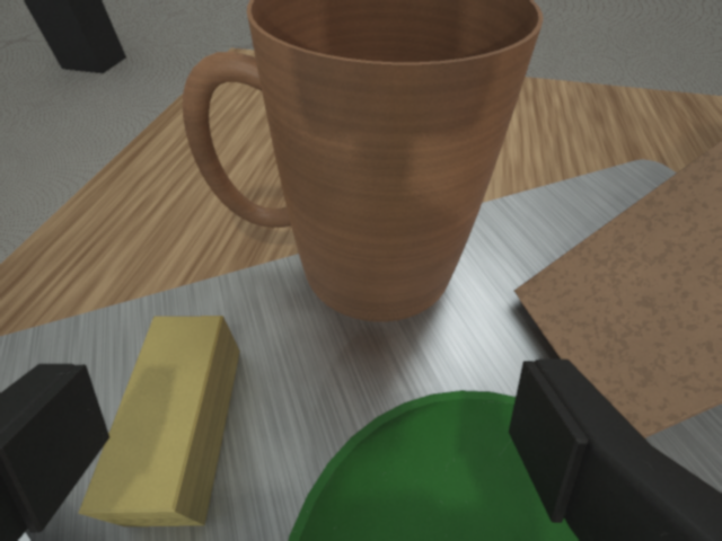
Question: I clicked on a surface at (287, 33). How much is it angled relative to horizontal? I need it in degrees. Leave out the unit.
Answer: 90

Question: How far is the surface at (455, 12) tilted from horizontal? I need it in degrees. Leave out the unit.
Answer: 90

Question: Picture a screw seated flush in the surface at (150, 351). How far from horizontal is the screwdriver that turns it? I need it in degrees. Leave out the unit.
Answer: 90

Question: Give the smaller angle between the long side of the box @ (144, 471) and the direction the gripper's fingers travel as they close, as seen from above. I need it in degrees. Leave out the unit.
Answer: 90

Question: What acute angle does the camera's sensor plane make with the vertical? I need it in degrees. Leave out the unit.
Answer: 50

